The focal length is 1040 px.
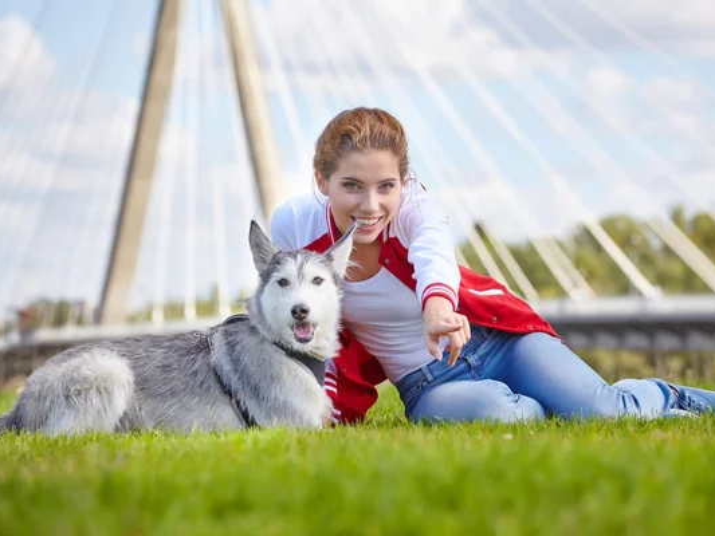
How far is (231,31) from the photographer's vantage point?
21963 millimetres

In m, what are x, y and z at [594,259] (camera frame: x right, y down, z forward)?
(14.03, -0.52, 61.42)

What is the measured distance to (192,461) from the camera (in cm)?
348

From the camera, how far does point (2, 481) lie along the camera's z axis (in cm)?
316

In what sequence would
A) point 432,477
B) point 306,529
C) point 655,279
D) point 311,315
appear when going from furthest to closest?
1. point 655,279
2. point 311,315
3. point 432,477
4. point 306,529

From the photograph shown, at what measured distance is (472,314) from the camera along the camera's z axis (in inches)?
215

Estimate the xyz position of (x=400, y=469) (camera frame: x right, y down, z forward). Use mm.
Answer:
(126, 592, 3055)

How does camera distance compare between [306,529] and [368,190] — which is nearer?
[306,529]

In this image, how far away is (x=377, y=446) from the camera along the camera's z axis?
377 centimetres

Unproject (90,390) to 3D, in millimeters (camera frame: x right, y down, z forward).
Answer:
(-1211, 557, 4753)

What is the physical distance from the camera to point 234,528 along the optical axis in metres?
2.47

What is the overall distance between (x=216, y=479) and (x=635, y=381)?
11.1ft

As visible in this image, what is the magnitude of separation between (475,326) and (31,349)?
28918mm

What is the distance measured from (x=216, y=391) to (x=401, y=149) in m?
1.49

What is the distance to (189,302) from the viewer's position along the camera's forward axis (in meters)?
28.3

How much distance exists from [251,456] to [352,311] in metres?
1.79

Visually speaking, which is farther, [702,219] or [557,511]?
[702,219]

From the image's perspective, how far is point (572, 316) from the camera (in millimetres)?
24662

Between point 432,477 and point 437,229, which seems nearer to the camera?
point 432,477

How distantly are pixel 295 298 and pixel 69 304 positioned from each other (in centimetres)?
3914

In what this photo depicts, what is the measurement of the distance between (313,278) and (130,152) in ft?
62.9

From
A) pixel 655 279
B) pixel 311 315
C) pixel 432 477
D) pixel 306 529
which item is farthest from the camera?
pixel 655 279

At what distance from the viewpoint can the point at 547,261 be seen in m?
24.0
